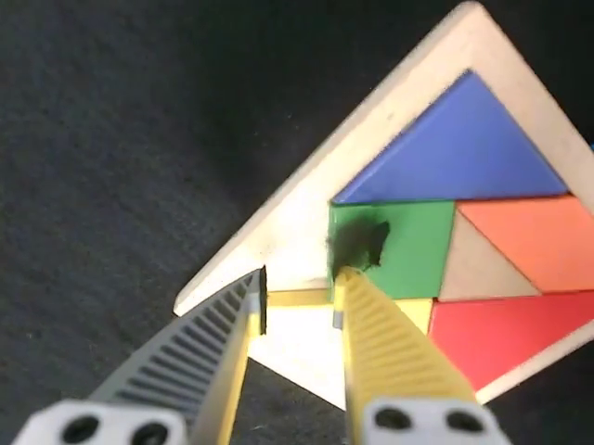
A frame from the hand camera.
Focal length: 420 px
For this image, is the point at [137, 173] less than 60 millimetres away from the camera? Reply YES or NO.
NO.
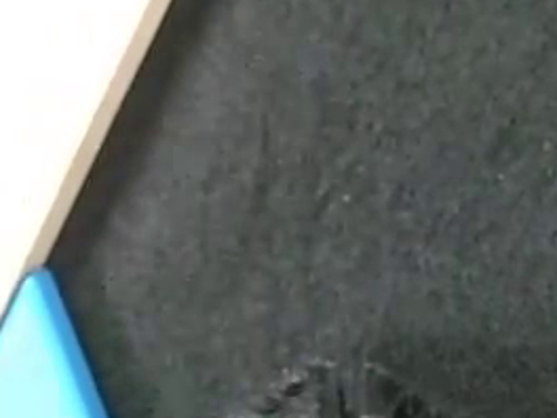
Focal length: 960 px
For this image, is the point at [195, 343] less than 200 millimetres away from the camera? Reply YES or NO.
YES.
